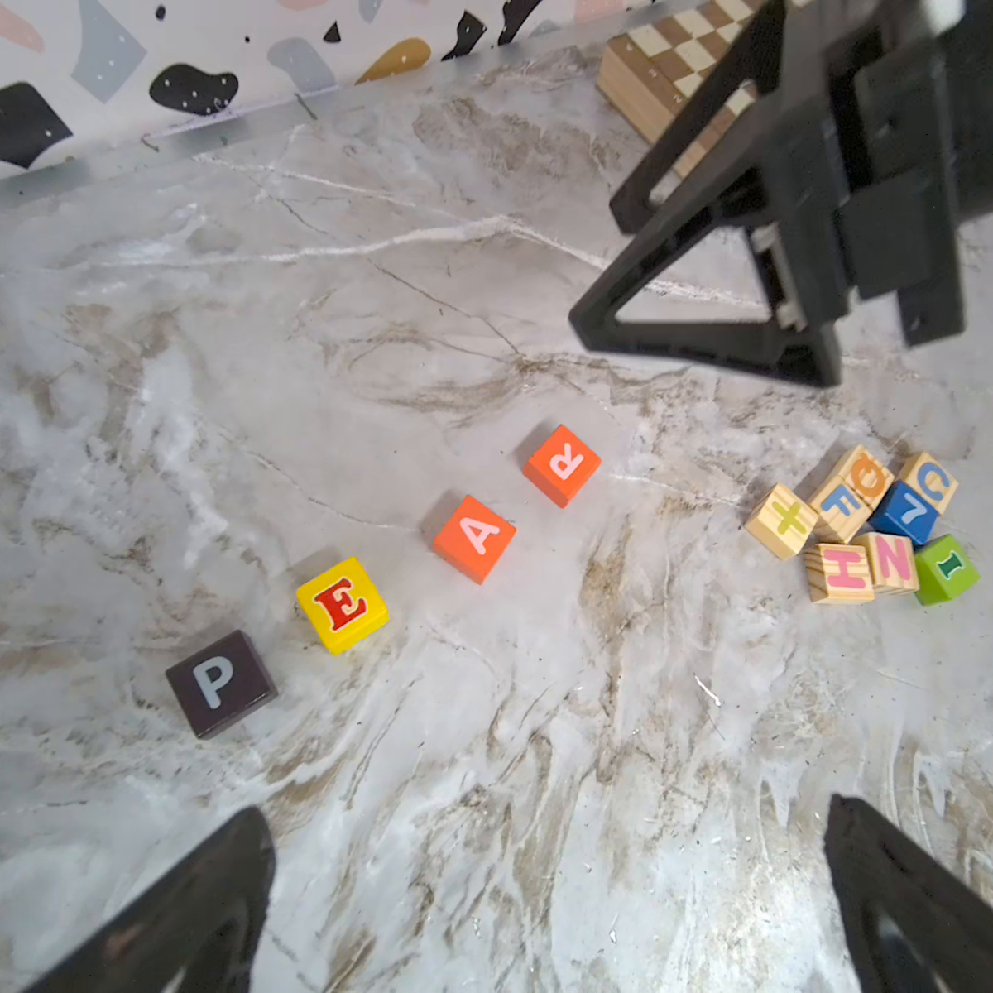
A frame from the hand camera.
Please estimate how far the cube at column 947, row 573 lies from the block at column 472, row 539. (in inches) 10.7 inches
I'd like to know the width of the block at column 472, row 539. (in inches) 1.1 inches
